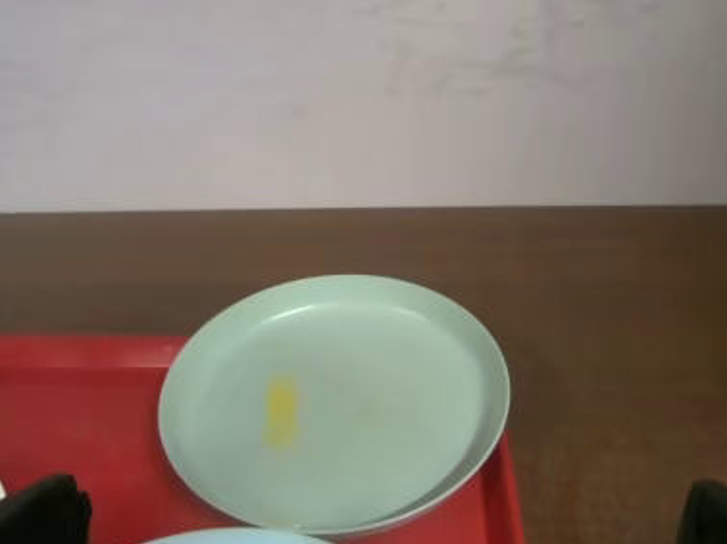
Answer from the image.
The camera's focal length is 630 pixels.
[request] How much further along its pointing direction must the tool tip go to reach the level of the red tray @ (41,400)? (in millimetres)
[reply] Approximately 235 millimetres
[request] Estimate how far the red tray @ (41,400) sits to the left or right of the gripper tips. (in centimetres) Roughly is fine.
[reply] Left: 20 centimetres
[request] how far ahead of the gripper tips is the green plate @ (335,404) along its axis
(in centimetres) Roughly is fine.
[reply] Approximately 22 centimetres
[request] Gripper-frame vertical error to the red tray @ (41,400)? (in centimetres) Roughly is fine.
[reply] Down: 15 centimetres
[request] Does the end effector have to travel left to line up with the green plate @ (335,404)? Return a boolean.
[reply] True
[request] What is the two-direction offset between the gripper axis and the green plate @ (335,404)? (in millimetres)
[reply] Left: 26 millimetres; down: 137 millimetres
